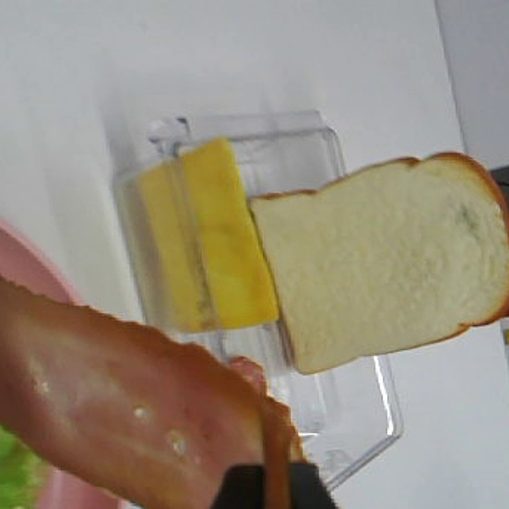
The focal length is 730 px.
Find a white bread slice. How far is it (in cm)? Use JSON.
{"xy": [393, 258], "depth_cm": 38.9}
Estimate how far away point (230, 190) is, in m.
0.301
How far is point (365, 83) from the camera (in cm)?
54.5
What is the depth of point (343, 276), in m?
0.401
